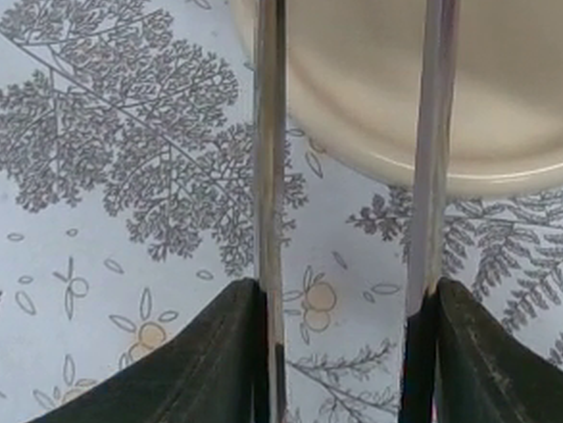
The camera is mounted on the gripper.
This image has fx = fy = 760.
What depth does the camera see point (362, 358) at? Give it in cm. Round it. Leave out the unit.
25

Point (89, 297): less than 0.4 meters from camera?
yes

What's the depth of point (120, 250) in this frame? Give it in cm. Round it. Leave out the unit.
27

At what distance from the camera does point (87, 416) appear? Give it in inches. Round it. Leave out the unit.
3

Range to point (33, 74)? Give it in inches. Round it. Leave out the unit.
11

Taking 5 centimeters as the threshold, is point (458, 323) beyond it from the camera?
yes

